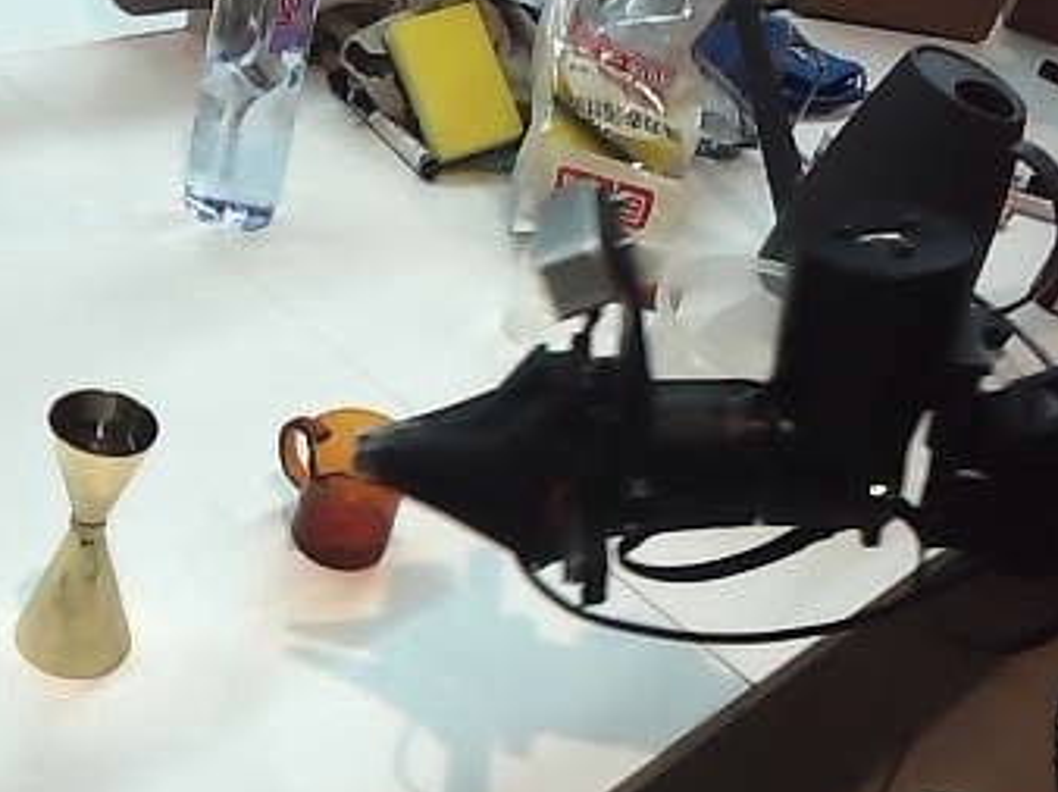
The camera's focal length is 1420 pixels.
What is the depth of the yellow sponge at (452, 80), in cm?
101.4
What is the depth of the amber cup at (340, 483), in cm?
71.4
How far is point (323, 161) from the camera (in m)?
1.03
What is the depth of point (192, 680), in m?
0.64
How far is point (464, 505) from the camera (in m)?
0.54
